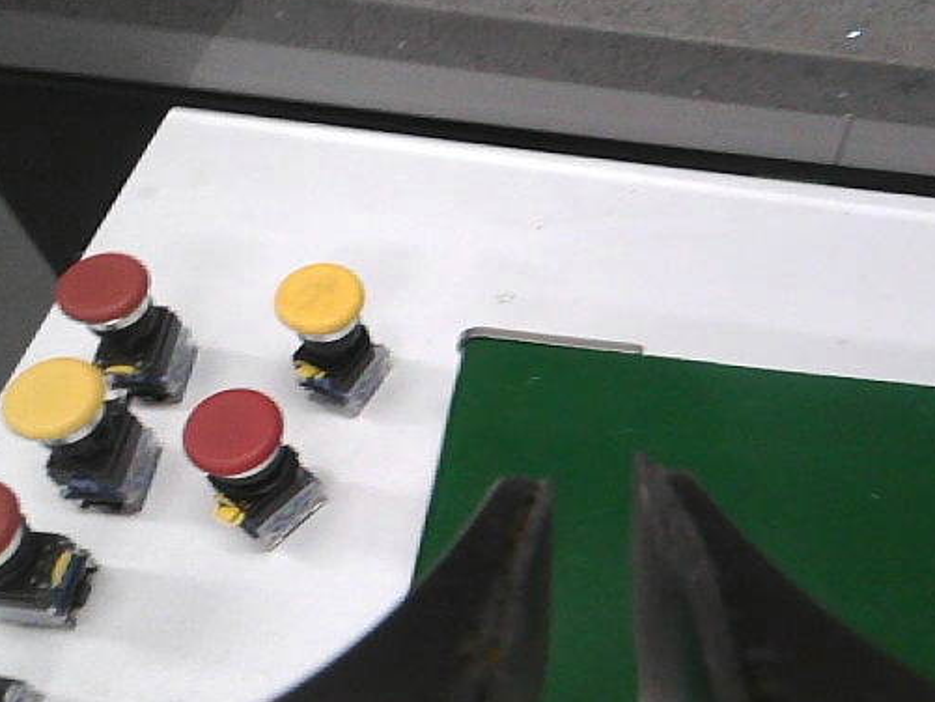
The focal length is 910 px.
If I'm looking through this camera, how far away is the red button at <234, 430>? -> about 358 mm
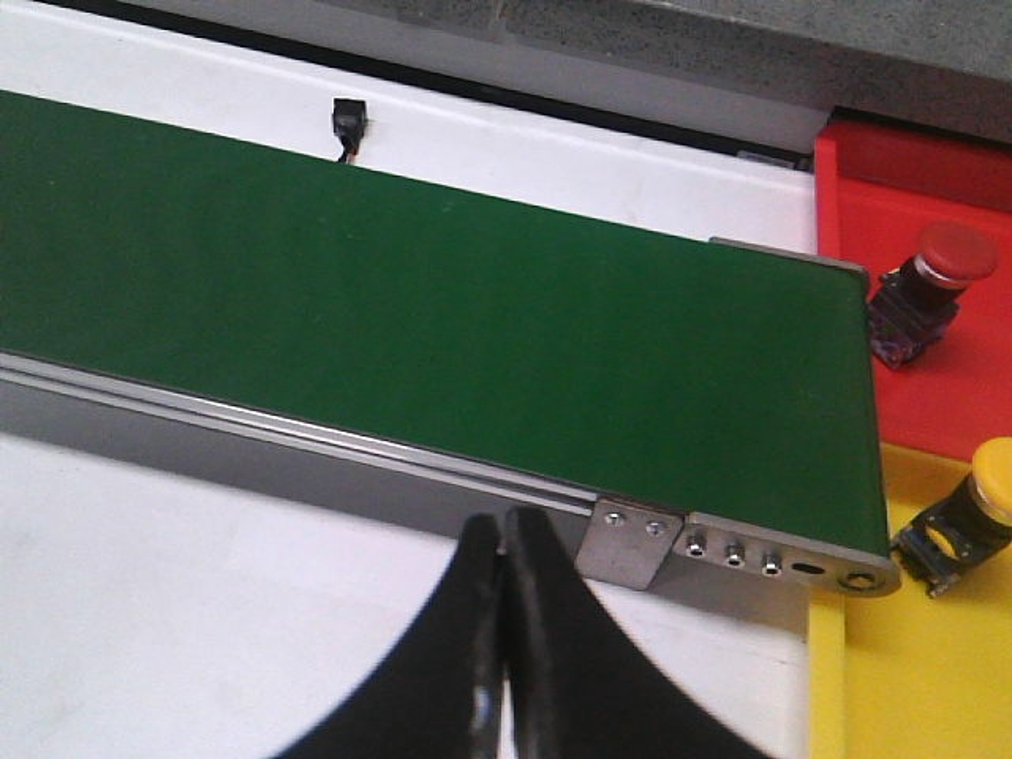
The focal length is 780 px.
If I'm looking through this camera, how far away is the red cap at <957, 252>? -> about 380 mm
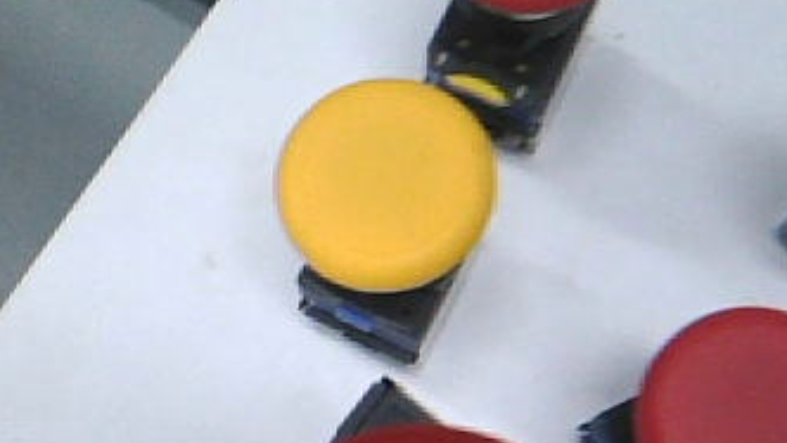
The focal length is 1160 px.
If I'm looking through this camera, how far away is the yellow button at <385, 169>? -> about 199 mm
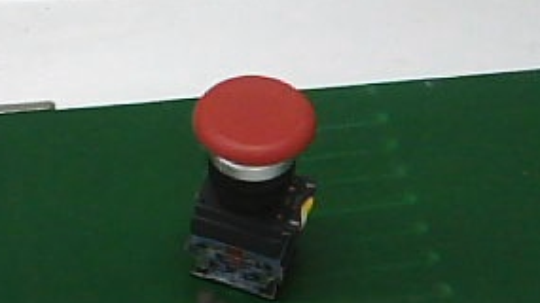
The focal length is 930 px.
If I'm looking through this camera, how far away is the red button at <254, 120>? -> about 292 mm
